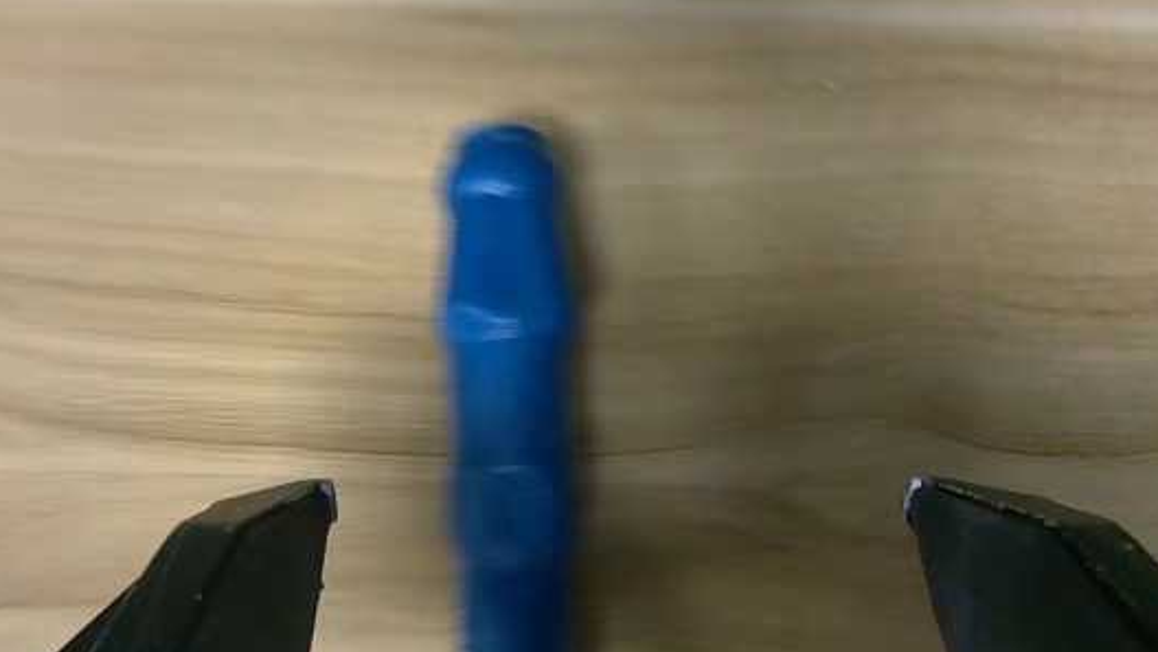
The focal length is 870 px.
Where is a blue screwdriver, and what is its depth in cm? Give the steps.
Position in the image: (512, 499)
Edges: (450, 490), (573, 490)
Size in the image = 573 − 450 = 123 px
Physical size ≈ 1.8 cm
Distance from the camera = focal length × physical size ÷ size in the image = 870 × 1.8 ÷ 123 = 12.7 cm
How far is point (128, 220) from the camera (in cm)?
14.9
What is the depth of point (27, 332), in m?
0.146
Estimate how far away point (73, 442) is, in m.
0.143
